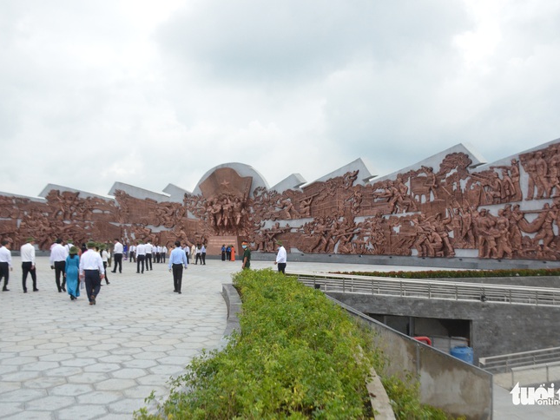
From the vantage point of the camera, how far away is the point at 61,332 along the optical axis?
5.58 m

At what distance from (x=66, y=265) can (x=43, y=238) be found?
20.3m

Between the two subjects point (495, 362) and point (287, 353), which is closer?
point (287, 353)

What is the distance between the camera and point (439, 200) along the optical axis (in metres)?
16.5

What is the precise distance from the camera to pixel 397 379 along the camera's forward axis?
359cm

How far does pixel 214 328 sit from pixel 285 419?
14.0ft

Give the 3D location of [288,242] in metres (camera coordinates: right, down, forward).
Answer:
(0.50, 1.86, 22.96)

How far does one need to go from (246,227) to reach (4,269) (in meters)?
16.4

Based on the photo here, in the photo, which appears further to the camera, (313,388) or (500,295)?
(500,295)

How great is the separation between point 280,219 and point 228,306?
1621 cm

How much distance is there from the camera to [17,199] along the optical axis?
26.0 metres

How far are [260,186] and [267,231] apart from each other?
2981 millimetres

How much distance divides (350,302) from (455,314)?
277 cm

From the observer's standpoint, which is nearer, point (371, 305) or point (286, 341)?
point (286, 341)

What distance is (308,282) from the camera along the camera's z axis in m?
11.3

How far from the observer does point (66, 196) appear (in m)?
27.4

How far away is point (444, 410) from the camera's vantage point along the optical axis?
12.6ft

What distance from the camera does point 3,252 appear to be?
9972mm

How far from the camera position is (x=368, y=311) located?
36.3 feet

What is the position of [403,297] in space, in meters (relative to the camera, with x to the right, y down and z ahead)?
(3.35, 2.37, 10.86)

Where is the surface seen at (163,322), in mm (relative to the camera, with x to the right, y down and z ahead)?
(-1866, 1806, 6492)

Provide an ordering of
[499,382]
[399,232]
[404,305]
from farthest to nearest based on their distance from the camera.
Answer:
[399,232], [404,305], [499,382]

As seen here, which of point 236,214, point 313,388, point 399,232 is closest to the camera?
point 313,388
